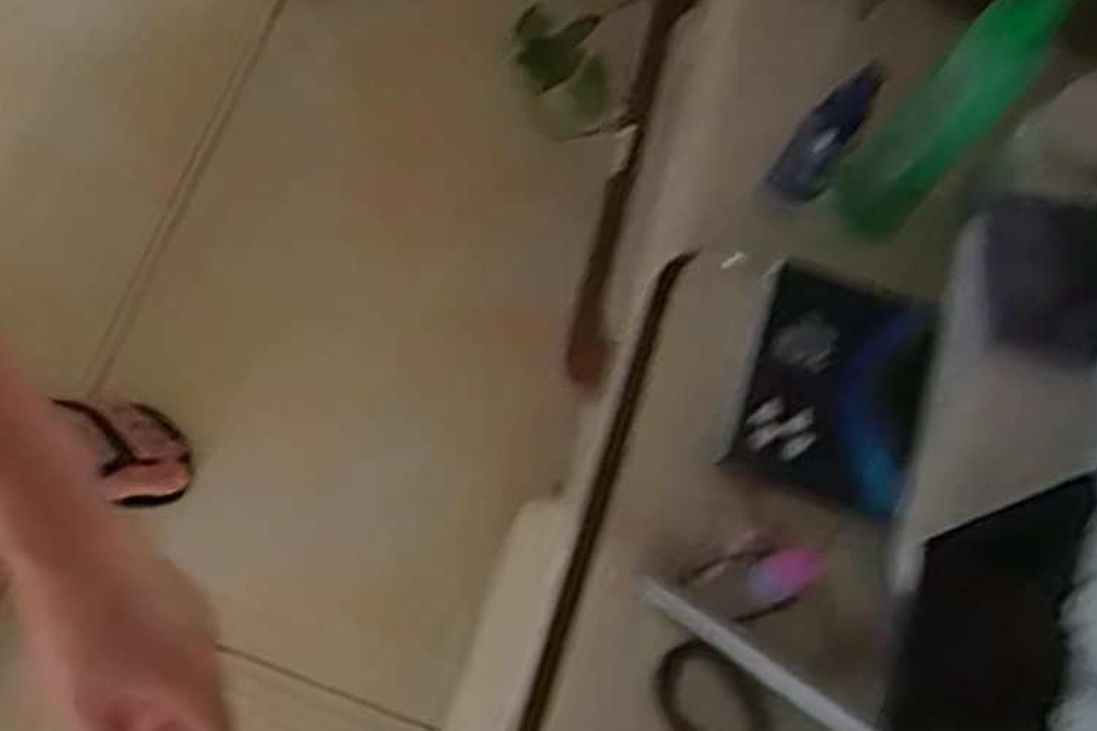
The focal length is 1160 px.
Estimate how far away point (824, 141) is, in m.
0.598
